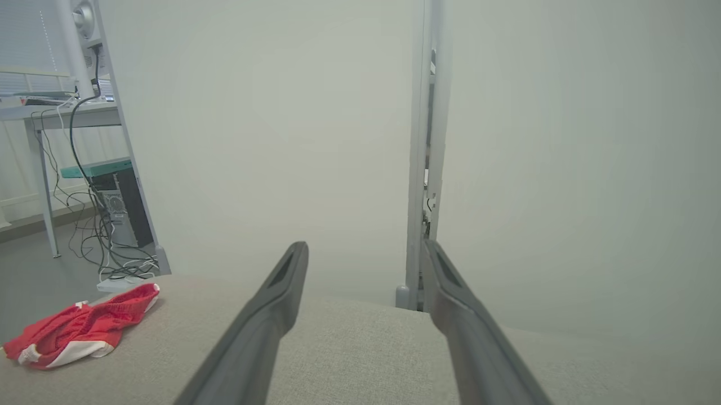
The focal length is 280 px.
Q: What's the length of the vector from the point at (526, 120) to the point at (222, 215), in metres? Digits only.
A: 0.841
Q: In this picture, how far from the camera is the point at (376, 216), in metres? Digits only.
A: 0.701
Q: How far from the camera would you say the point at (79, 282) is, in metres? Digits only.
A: 1.255
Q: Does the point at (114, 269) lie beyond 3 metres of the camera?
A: No
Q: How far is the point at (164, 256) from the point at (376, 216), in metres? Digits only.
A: 0.844
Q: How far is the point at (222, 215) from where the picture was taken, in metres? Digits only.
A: 0.869
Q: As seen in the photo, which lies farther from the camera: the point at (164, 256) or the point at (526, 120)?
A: point at (164, 256)
